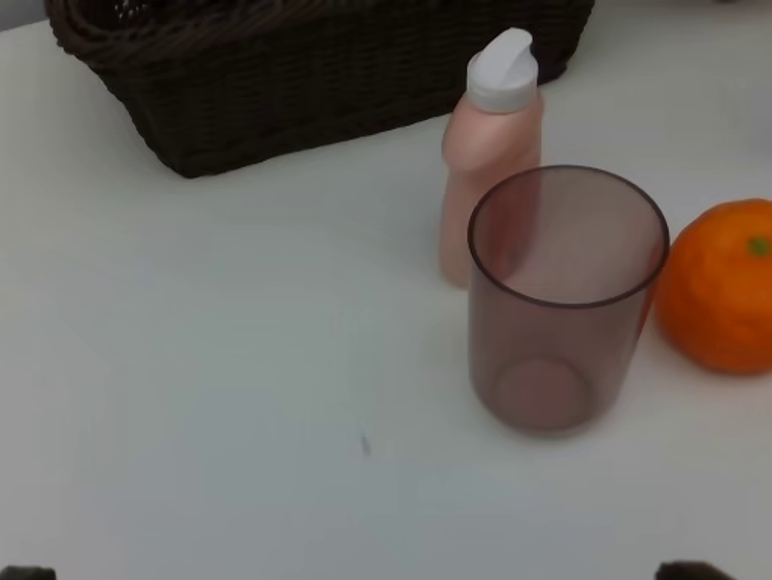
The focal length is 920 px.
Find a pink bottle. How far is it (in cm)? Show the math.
Pixel: (490, 152)
Edge pixels: (441, 155), (539, 160)
Size in pixels = sqrt((539 - 441)**2 + (160 - 155)**2) = 98 px
True size ~ 4.4 cm
Depth = focal length * true size / size in pixels = 920 * 4.4 / 98 = 41.3 cm
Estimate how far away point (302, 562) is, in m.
0.37
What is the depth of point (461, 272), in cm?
44.3
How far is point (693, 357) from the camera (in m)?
0.42
